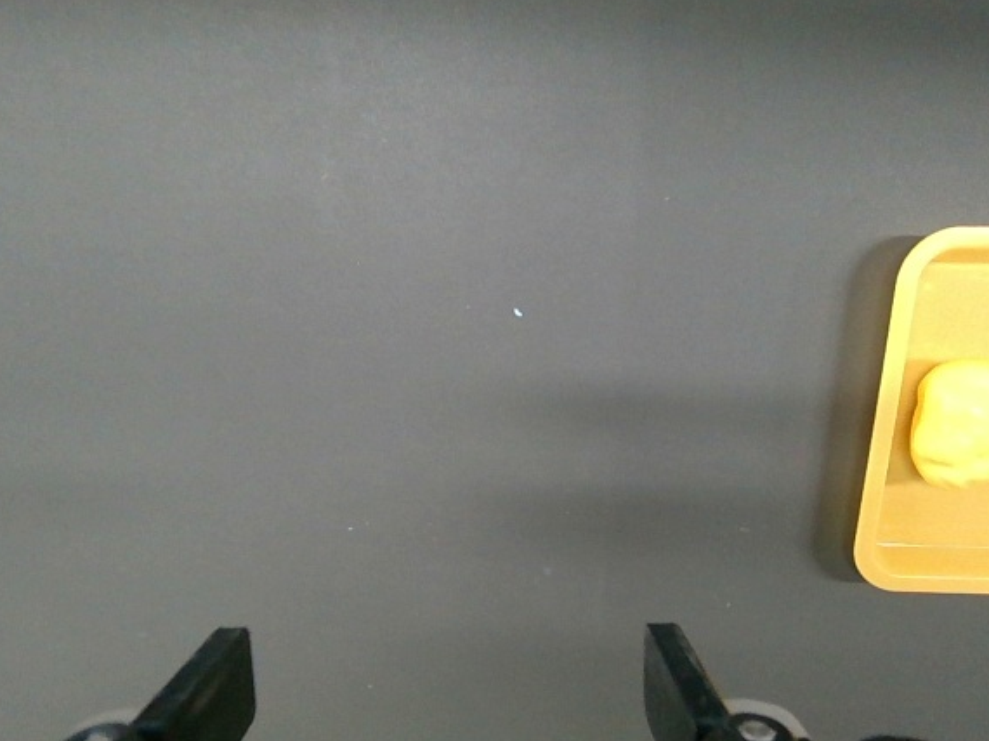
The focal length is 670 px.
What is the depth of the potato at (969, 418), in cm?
45.7
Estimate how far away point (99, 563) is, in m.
0.550
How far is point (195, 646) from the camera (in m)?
0.567
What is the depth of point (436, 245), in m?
0.474
